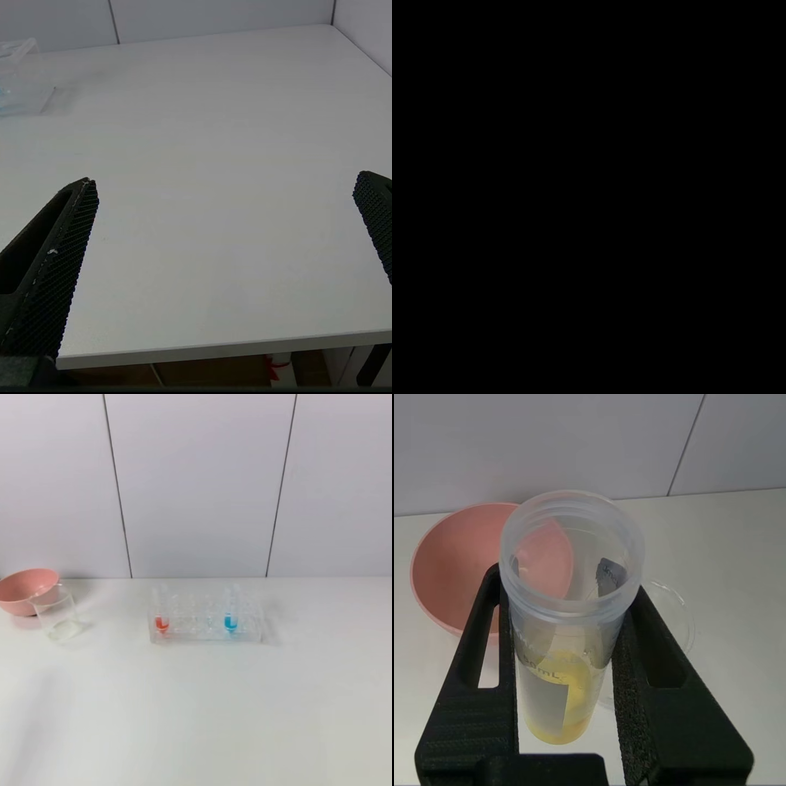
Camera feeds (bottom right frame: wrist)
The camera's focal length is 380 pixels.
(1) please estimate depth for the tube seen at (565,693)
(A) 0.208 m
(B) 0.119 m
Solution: (B)
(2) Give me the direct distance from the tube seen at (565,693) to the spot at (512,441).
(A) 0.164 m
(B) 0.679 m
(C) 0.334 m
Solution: (C)
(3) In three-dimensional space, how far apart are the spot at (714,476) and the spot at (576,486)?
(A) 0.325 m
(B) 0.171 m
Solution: (B)
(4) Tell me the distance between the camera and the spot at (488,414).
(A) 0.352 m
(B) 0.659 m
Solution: (A)
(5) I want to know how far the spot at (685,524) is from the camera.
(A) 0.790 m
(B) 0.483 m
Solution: (B)
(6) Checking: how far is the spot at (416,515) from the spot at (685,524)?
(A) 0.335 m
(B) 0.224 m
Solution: (A)
